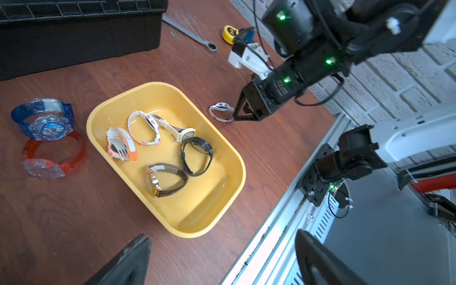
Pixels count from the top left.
find the forward offset of the black watch at (198, 143) from the fingertips along the approach axis
[a] 21 cm [b] 40 cm
[a]

Is the black watch at (198, 143) located at the right of the gripper, in this picture?
[a] No [b] Yes
[a]

The blue watch at (51, 127) is the target. How far do I shift sideways and vertically to align?
[a] left 25 cm, up 1 cm [b] right 25 cm, up 1 cm
[a]

Robot self-check: advance 7.2 cm in gripper direction; still short of the blue watch at (51, 127)?
[a] No [b] Yes
[b]

